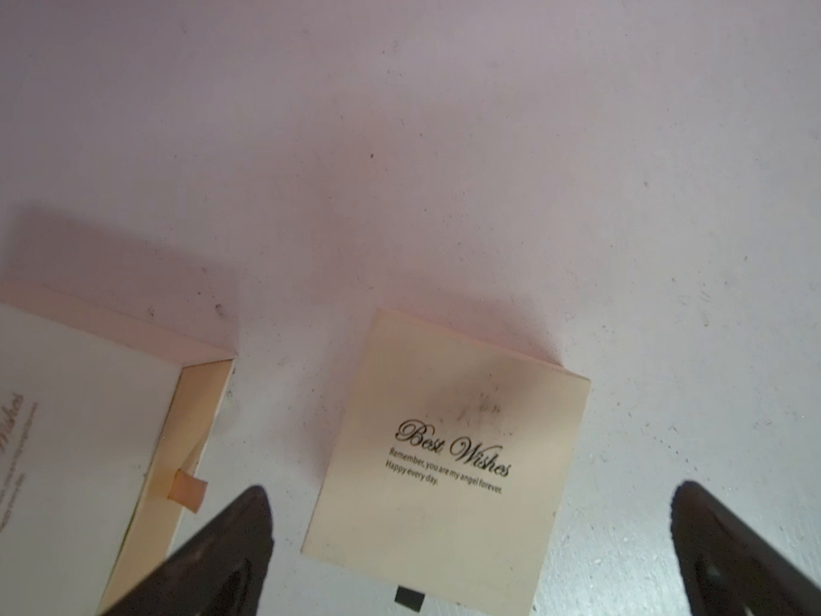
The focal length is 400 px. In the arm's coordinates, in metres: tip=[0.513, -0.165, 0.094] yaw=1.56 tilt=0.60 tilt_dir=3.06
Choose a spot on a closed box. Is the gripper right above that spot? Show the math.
Closed box: pixel (443, 465)
Going straight down, the gripper lands at: (461, 461)
Offset right in the picture ≈ -0.006 m
Offset up in the picture ≈ -0.001 m
Picture right, in the arm's axes = (cos(yaw), sin(yaw)) = (cos(1.56), sin(1.56)) = (0.011, 1.000)
Picture up, in the arm's axes = (-sin(yaw), cos(yaw)) = (-1.000, 0.011)
Move = offset right × picture right + offset up × picture up = -0.006 × (0.011, 1.000) + (-0.001) × (-1.000, 0.011) = (0.001, -0.006) m
Target = tip + move = (0.513, -0.165) + (0.001, -0.006) = (0.514, -0.171) m
Length of the move = √(0.001² + (-0.006)²) = 0.006 m
Lined up (within 0.02 m)? 0.006 < 0.02, so yes
